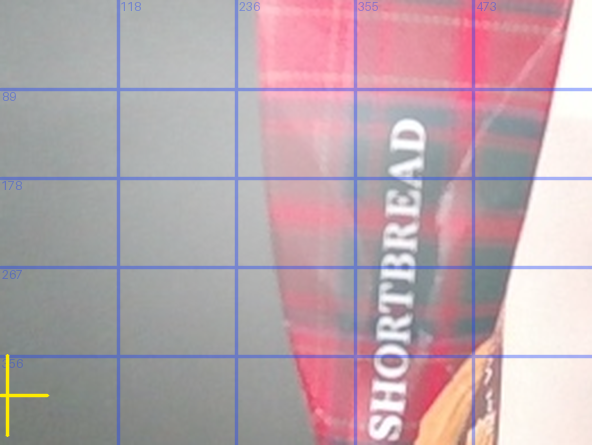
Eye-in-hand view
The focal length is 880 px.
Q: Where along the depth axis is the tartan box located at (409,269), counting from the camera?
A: approximately 4.3 inches
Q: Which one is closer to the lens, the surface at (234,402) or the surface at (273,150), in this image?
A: the surface at (273,150)
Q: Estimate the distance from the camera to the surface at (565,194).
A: approximately 14.0 inches
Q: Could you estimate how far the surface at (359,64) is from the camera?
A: approximately 4.3 inches
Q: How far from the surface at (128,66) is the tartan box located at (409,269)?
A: approximately 11.0 inches
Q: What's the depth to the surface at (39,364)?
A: approximately 15.5 inches
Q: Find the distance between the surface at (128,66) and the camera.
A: approximately 14.5 inches
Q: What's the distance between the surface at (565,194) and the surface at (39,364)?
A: approximately 9.2 inches
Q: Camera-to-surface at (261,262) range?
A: approximately 14.8 inches
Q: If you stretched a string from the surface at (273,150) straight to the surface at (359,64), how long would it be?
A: approximately 0.6 inches
